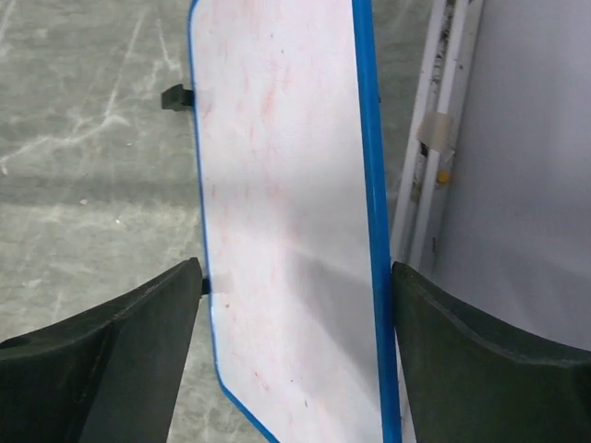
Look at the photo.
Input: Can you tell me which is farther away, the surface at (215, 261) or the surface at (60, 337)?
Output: The surface at (215, 261)
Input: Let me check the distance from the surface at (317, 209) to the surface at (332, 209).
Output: About 0.012 metres
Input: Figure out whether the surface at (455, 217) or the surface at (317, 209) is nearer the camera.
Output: The surface at (317, 209)
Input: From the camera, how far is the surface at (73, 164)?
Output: About 0.352 metres
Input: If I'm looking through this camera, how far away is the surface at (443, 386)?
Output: About 0.086 metres
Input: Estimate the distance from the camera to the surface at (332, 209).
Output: About 0.158 metres
